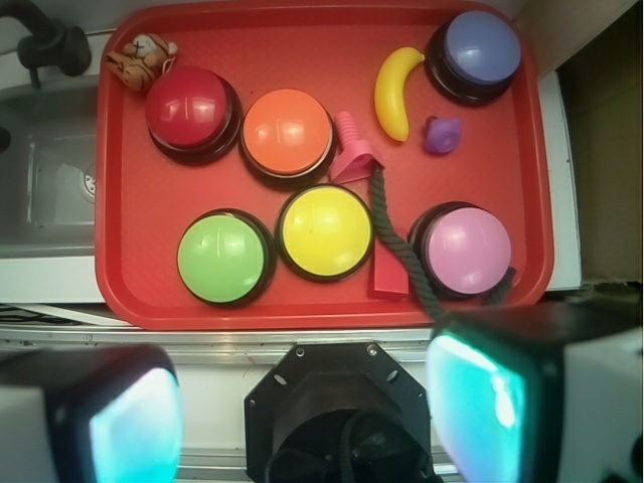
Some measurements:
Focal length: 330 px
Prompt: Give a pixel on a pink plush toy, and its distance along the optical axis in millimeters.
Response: I don't see a pink plush toy.

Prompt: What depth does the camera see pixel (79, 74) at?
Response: 310 millimetres

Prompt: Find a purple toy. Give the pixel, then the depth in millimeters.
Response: (442, 134), 280 millimetres

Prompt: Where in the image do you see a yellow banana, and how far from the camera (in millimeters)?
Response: (394, 91), 285 millimetres

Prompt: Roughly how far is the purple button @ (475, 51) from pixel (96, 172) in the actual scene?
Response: 352 millimetres

